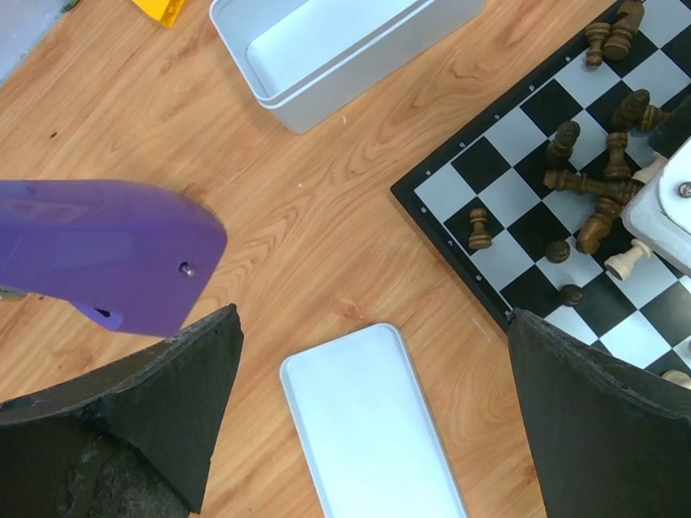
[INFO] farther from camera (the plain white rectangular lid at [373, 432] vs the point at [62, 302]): The point at [62, 302]
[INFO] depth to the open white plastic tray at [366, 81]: 36.8 centimeters
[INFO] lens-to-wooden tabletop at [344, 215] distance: 37.6 centimeters
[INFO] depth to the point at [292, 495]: 36.6 centimeters
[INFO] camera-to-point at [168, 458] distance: 9.9 centimeters
